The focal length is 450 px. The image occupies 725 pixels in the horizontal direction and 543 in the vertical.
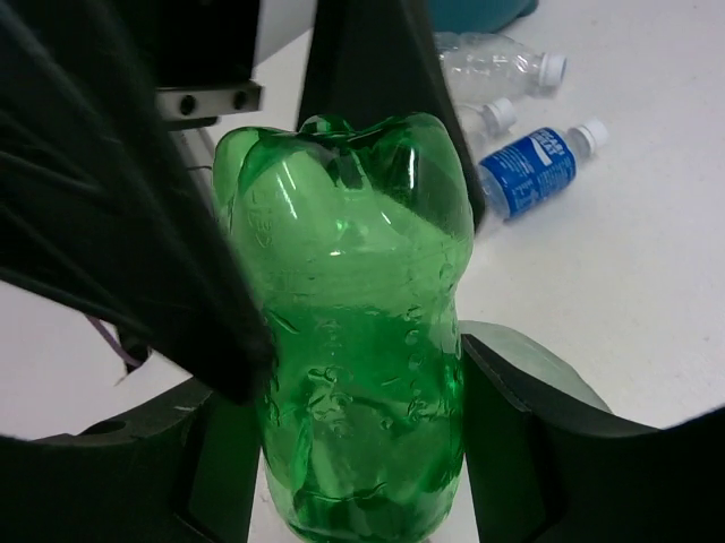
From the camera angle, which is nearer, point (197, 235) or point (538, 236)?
point (197, 235)

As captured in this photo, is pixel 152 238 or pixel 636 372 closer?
pixel 152 238

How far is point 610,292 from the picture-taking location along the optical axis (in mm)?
378

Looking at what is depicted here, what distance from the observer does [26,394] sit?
1.738 feet

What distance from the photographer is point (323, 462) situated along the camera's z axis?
0.322ft

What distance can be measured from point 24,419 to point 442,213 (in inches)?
24.45

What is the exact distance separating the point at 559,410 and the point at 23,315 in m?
0.71

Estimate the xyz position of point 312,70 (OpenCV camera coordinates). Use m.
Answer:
(-0.020, -0.072, 0.156)

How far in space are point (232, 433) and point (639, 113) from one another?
49.8cm

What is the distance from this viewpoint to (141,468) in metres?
0.06

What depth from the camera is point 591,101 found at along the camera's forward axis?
1.531 feet

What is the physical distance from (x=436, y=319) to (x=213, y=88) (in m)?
0.10

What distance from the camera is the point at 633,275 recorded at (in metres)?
0.38

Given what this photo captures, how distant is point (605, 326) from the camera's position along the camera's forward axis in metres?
0.37

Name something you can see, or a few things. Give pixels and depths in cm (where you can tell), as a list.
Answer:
- blue-labelled bottle [537,171]: 38.6 cm
- clear bottle [499,61]

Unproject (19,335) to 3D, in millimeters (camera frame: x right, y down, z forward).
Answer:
(-455, 80, 575)

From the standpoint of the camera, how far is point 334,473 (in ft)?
0.32

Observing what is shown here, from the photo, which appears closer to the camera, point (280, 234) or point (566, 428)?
point (566, 428)
